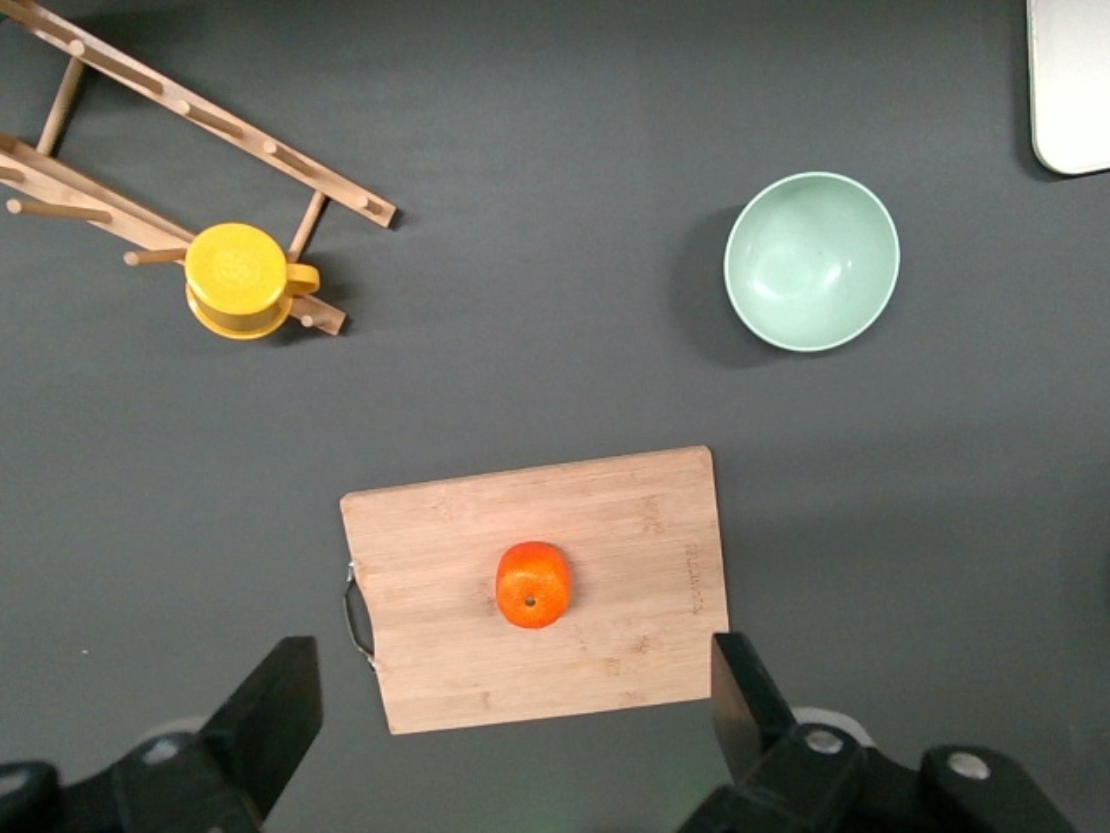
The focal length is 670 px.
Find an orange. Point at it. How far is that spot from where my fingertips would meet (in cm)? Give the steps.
Where the fingertips would meet: pixel (518, 678), depth ≈ 16.4 cm
Orange: pixel (533, 571), depth ≈ 55.3 cm
Forward = object depth - fingertip depth = 55.3 - 16.4 = 38.9 cm
Right of the fingertips ≈ -1.2 cm
Down from the fingertips ≈ 5.9 cm
Distance = √(forward² + right² + down²) = √(38.9² + (-1.2)² + 5.9²) = 39.4 cm
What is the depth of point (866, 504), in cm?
60.5
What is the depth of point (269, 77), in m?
0.547
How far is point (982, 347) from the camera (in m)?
0.579
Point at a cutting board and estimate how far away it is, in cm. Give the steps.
Position in the image: (630, 519)
Edges: (369, 615), (722, 569)
Apparent size = √((722 - 369)² + (615 - 569)²) = 356 px
True size ≈ 32.5 cm
Depth = focal length · true size / apparent size = 670 · 32.5 / 356 = 61.2 cm
